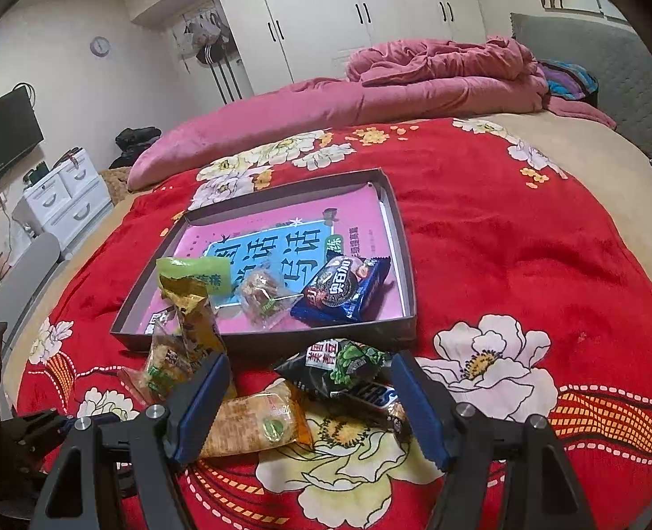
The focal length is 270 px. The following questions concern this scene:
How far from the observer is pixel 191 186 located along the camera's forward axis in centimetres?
50.5

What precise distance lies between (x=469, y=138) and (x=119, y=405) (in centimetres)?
60.0

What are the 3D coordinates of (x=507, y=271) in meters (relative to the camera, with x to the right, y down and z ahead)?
(0.166, 0.003, 0.209)

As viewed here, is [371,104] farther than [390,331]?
Yes

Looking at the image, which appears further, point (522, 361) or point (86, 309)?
point (86, 309)

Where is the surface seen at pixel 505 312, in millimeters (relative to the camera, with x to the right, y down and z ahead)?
(133, 32, 168)

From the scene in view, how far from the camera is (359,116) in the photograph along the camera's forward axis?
0.600 meters

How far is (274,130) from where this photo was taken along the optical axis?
60.2 centimetres

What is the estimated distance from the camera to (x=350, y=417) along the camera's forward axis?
152mm

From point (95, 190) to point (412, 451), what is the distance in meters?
1.864

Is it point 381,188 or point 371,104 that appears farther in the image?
point 371,104

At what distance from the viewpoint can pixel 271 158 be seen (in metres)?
0.515

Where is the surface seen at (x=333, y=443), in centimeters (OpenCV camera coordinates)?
(0.6, 10.7, 13.9)

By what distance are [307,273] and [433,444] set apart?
20.6 centimetres

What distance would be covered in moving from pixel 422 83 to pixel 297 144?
0.393m

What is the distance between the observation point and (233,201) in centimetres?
37.0

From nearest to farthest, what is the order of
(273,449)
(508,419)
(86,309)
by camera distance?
(508,419) < (273,449) < (86,309)

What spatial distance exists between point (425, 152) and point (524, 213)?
0.605ft

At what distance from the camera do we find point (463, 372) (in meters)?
0.146

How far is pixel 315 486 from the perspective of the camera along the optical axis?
11.9 centimetres

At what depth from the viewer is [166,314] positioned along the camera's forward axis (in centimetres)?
26.4

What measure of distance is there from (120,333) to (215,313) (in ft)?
0.358

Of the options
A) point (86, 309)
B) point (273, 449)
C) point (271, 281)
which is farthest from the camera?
point (86, 309)
